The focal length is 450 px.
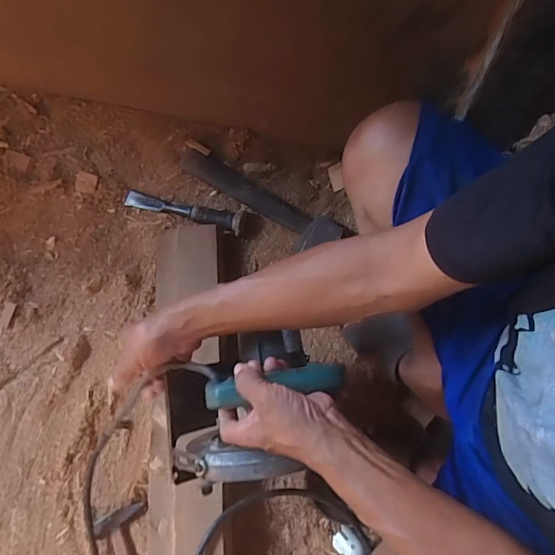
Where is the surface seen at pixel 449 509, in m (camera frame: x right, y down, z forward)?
(0.144, 0.191, 0.396)

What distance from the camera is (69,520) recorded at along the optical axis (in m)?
0.715

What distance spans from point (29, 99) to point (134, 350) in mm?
620

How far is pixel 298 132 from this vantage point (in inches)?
32.26

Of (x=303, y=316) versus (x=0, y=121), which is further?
(x=0, y=121)

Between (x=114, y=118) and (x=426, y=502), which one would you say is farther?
(x=114, y=118)

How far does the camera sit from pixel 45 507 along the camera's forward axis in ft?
2.352

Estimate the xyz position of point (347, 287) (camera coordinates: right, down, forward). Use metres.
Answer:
(0.066, 0.008, 0.431)

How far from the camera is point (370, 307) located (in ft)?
1.440

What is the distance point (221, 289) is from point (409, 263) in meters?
0.198

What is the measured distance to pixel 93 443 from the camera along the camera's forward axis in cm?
73.8

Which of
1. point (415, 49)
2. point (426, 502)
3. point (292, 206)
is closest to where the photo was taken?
point (426, 502)

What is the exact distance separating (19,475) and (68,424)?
0.093 meters

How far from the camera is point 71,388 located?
30.19 inches

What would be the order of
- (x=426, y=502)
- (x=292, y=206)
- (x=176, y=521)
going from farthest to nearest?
(x=292, y=206), (x=176, y=521), (x=426, y=502)

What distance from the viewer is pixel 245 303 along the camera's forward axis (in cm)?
47.6

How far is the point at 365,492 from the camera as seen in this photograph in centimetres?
40.0

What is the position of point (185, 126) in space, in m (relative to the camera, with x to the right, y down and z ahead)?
(-0.174, -0.288, 0.837)

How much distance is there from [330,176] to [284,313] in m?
0.448

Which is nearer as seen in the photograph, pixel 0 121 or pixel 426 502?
pixel 426 502

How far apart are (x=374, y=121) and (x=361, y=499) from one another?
369 millimetres

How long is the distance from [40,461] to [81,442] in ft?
0.225

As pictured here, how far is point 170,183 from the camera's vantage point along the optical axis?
33.68 inches
